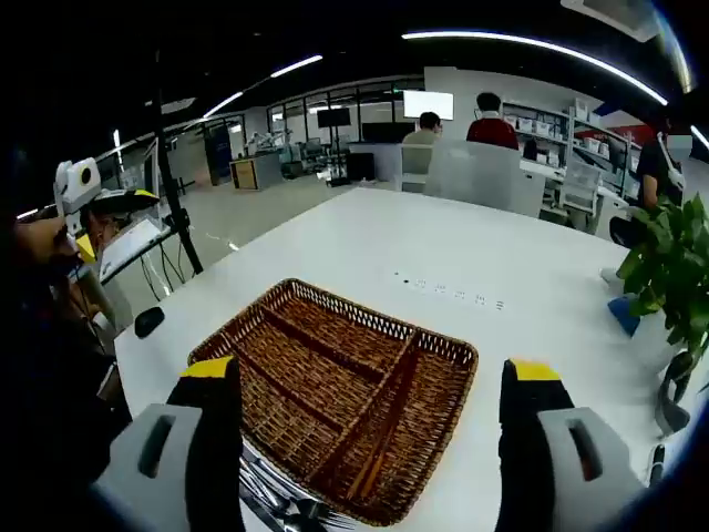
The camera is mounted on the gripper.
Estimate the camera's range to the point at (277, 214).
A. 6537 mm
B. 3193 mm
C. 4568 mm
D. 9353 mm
B. 3193 mm
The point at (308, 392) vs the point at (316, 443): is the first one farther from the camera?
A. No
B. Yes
B. Yes
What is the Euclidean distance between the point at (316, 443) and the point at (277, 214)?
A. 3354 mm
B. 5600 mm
A. 3354 mm
